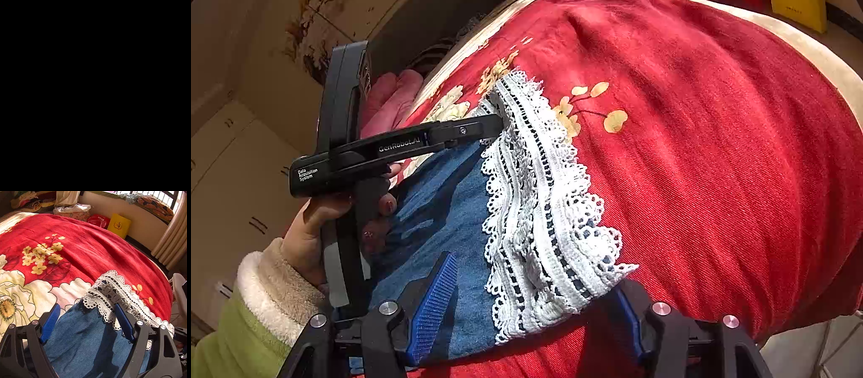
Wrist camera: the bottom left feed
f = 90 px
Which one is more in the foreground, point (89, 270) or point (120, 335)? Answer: point (120, 335)
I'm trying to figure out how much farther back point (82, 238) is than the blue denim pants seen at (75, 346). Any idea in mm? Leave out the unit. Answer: 111
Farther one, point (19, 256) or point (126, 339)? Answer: point (19, 256)
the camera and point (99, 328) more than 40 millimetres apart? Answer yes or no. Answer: Yes.
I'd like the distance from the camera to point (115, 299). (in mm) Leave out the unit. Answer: 116
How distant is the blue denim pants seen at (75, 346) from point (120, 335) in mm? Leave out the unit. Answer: 60
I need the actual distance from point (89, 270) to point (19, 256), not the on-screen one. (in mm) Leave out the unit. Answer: 165
